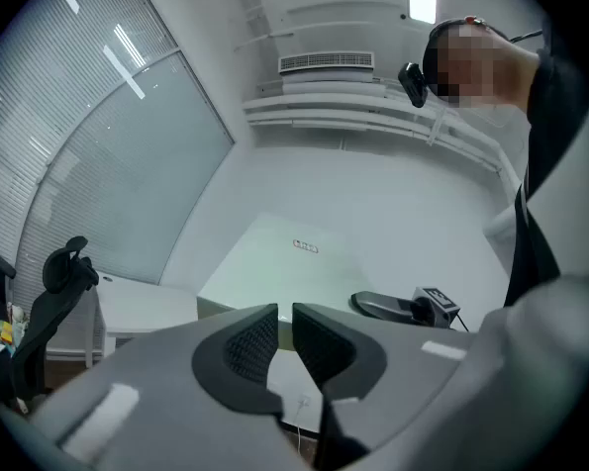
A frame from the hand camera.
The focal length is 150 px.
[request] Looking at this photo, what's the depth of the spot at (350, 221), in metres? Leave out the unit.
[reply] 1.11
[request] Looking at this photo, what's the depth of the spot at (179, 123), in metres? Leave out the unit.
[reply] 0.85
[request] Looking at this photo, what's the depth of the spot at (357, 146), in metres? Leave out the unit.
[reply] 1.34
